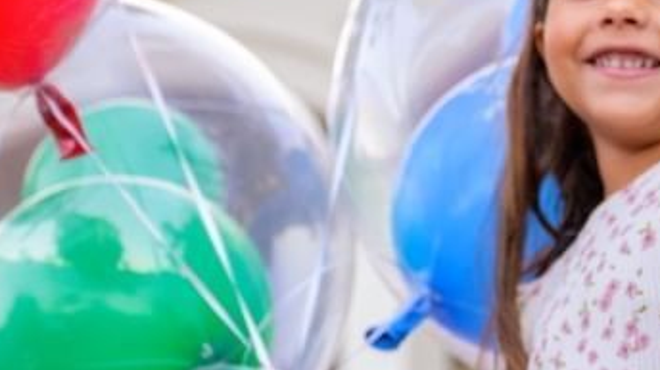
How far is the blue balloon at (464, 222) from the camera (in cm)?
261.7
